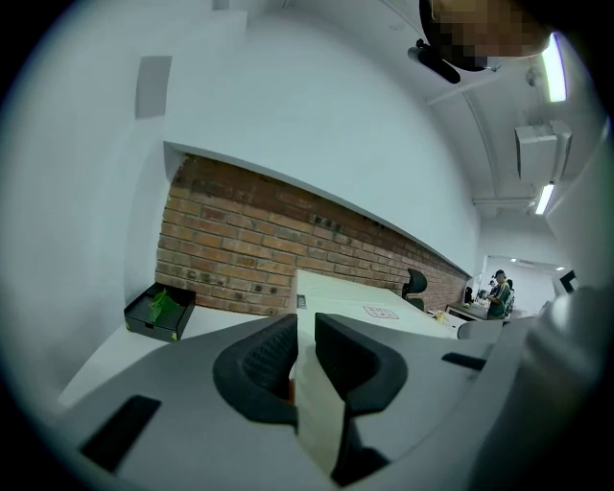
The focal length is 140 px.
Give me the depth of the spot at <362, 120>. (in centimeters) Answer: 67.0
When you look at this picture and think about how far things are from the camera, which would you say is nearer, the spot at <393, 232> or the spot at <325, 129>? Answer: spot at <325, 129>
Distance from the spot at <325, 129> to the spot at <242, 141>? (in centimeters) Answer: 40.0
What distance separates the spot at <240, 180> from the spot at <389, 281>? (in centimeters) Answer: 133.3
